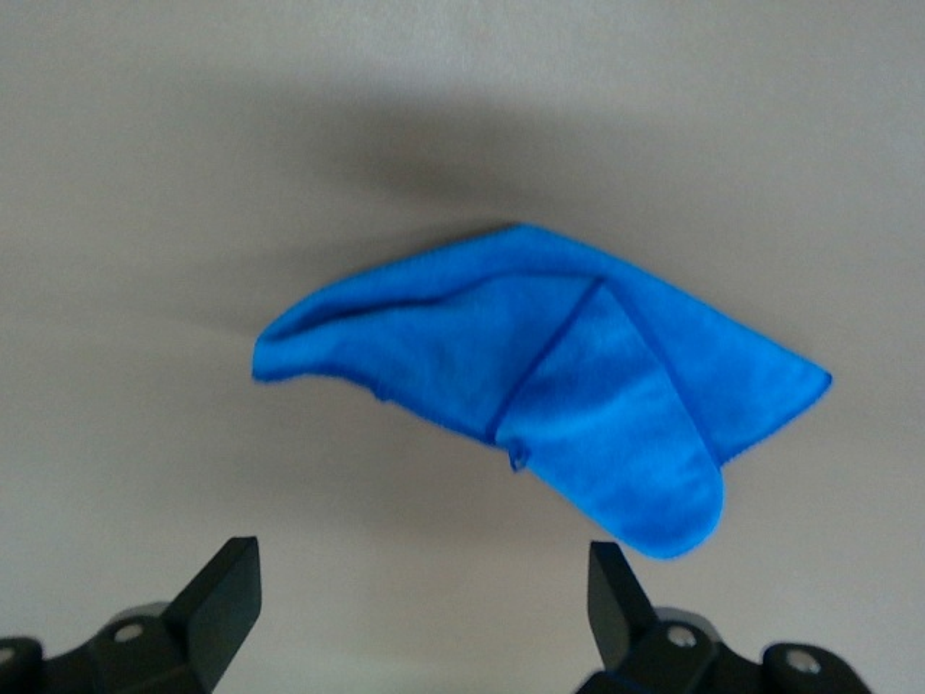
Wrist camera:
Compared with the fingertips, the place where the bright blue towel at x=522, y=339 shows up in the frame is higher.
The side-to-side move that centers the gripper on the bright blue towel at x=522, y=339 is 4 centimeters right.
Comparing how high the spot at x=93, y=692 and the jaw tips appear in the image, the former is lower.
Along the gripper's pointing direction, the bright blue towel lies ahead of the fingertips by 11 centimeters.
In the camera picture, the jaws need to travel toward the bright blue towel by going up.
